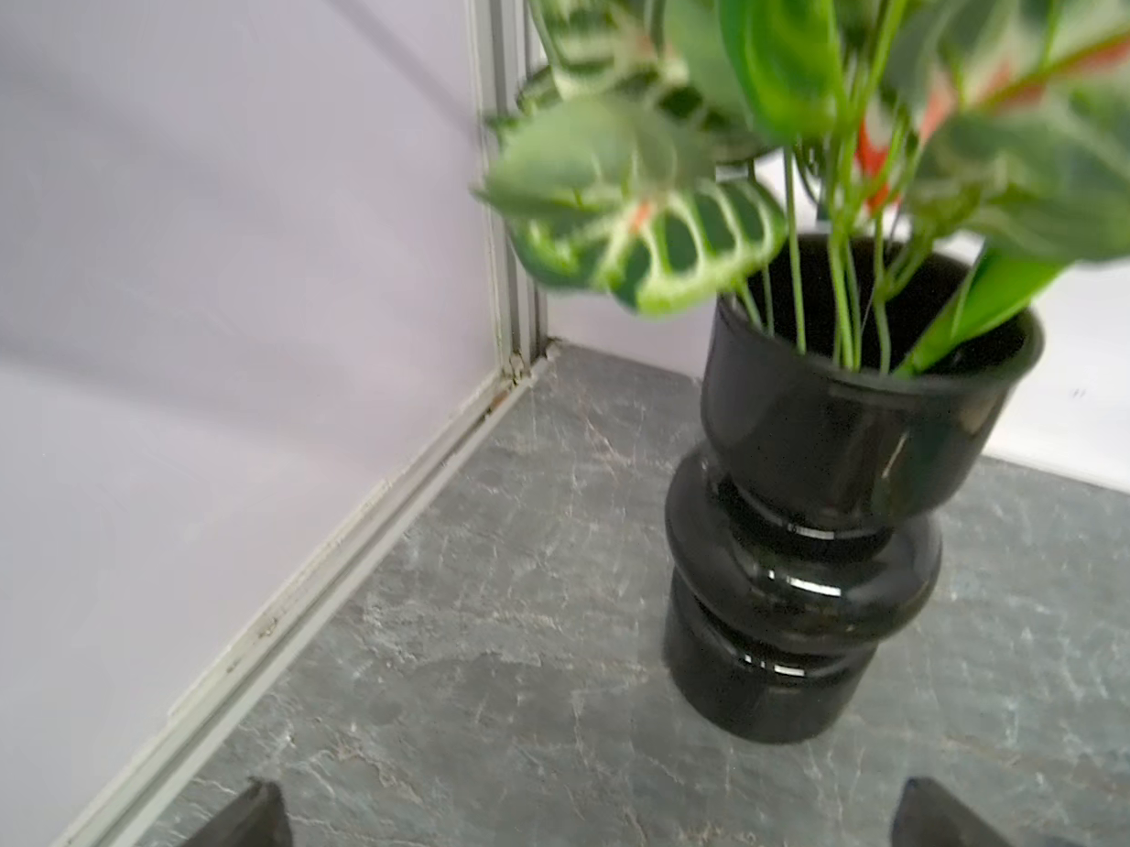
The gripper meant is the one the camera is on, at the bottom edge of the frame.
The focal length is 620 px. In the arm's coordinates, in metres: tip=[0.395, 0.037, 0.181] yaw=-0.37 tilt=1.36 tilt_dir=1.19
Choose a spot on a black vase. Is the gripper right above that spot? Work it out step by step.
Black vase: pixel (803, 536)
Going straight down, the gripper lands: below the picture
Error right in the picture ≈ 0.079 m
Error up in the picture ≈ 0.106 m
Picture right, in the arm's axes = (cos(yaw), sin(yaw)) = (cos(-0.37), sin(-0.37)) = (0.932, -0.362)
Picture up, in the arm's axes = (-sin(yaw), cos(yaw)) = (0.362, 0.932)
Move = error right * picture right + error up * picture up = 0.079 * (0.932, -0.362) + 0.106 * (0.362, 0.932) = (0.112, 0.070) m
Goal = tip + move = (0.395, 0.037) + (0.112, 0.070) = (0.507, 0.107) m
Distance to move = sqrt(0.112^2 + 0.070^2) = 0.132 m
Lined up (within 0.02 m)? 0.132 >= 0.02, so no
